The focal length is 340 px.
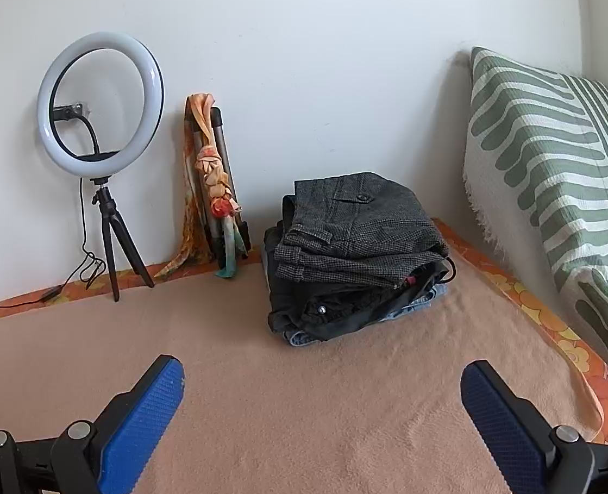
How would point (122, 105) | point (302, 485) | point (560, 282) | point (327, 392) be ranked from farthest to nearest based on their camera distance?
1. point (122, 105)
2. point (560, 282)
3. point (327, 392)
4. point (302, 485)

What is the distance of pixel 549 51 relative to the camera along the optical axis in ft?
1.98

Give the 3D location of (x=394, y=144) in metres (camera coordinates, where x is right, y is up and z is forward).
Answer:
(0.187, 0.216, 0.665)

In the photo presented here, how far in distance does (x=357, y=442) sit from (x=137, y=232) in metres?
0.57

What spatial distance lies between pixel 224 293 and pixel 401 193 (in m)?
0.33

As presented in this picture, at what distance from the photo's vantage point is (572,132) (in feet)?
1.65

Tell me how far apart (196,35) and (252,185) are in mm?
316

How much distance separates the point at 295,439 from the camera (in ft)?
0.98

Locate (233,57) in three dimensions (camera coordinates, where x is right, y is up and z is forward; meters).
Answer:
(-0.128, 0.342, 0.527)

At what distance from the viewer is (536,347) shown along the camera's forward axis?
1.166 feet

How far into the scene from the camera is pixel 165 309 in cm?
51.8

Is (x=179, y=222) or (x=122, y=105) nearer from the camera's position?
(x=122, y=105)

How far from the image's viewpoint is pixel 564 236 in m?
0.44

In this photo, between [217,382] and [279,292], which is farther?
[279,292]

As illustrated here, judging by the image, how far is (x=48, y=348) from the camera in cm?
43.6

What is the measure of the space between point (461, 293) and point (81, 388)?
23.28 inches

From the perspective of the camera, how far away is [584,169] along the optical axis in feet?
1.57

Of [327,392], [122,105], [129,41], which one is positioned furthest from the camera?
[122,105]

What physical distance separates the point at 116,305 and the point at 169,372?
542 millimetres

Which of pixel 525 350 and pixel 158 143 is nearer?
pixel 525 350

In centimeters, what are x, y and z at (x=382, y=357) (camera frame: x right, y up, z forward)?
(9.8, -13.7, 39.3)

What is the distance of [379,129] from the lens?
0.64 m

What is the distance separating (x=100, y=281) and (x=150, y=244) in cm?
14.2
